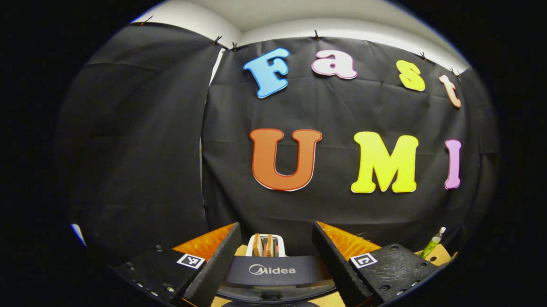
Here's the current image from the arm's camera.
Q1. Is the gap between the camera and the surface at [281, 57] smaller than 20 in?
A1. No

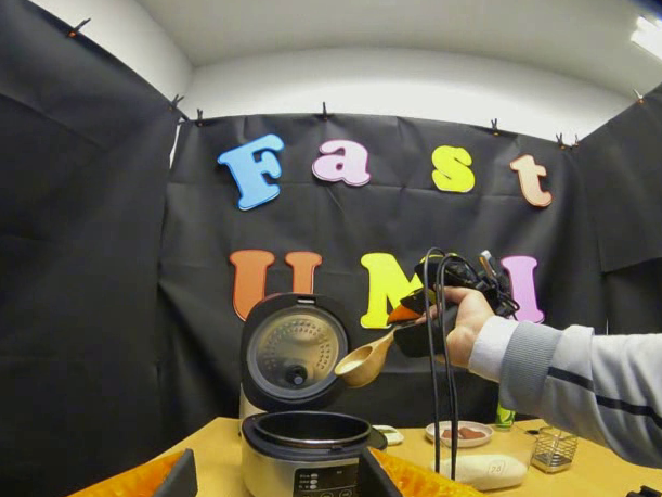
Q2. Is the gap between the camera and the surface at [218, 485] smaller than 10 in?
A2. No

